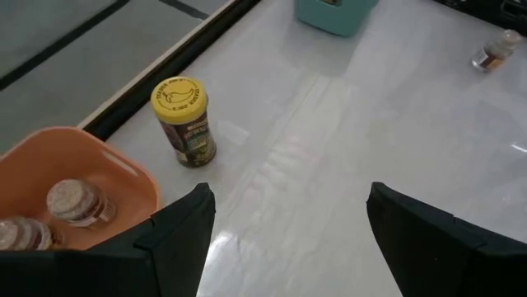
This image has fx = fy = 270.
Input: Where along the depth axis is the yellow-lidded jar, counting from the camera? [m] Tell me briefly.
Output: 0.244 meters or so.
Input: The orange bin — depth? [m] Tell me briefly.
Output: The depth is 0.280 meters.
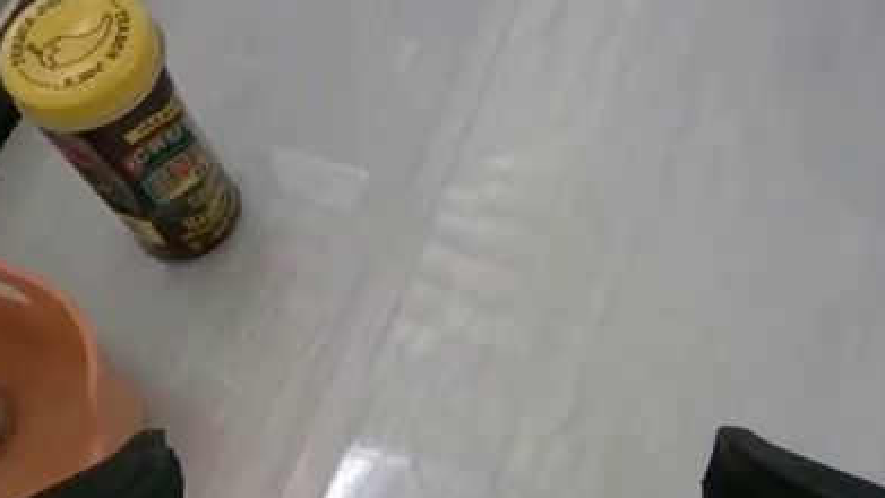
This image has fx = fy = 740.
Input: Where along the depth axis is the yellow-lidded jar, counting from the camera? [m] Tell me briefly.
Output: 0.230 meters or so.
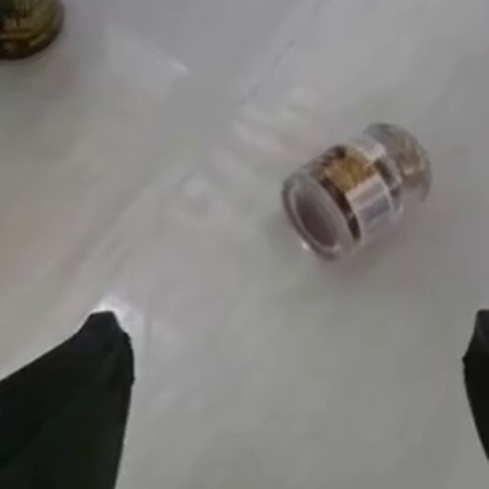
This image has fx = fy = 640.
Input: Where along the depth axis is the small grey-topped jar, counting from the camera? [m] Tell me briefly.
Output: 0.251 meters or so.
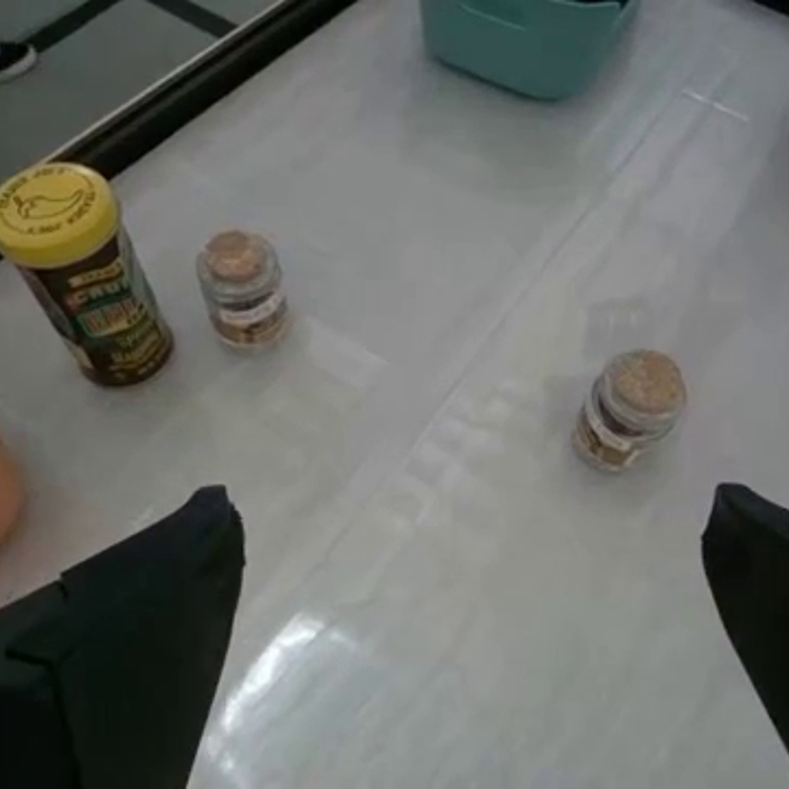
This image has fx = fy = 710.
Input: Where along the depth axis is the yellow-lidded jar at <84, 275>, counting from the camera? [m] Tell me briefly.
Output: 0.296 meters or so.
